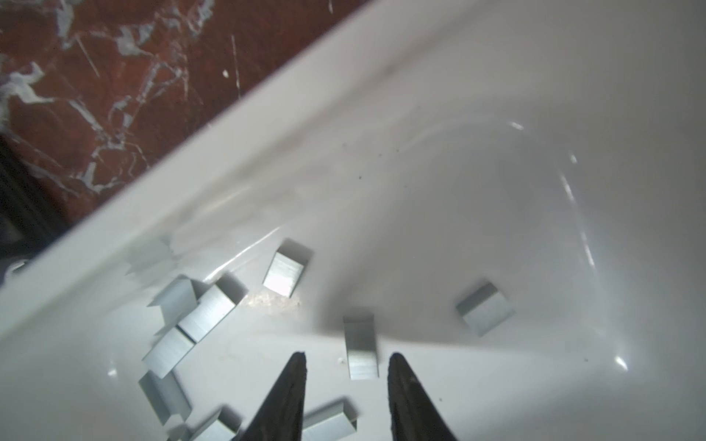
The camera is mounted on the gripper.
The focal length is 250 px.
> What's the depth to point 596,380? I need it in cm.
10.3 centimetres
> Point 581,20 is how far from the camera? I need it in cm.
7.7 centimetres
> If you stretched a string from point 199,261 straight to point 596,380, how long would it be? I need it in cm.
17.2 centimetres
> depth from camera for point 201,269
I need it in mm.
108 millimetres
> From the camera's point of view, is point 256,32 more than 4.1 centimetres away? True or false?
true
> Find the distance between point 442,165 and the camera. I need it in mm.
90 millimetres
